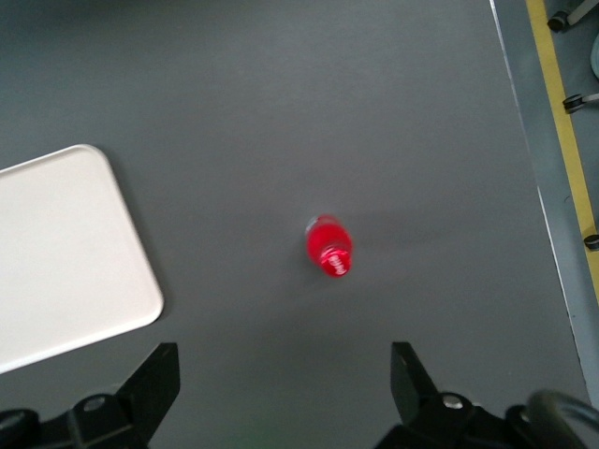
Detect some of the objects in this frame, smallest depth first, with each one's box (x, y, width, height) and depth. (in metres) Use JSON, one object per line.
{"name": "red bottle", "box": [306, 215, 47, 62], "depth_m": 0.354}
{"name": "white tray", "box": [0, 145, 163, 228], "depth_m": 0.512}
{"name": "black caster wheel", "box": [548, 10, 20, 23], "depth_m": 1.385}
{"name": "black caster wheel", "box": [562, 94, 23, 20], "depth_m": 1.421}

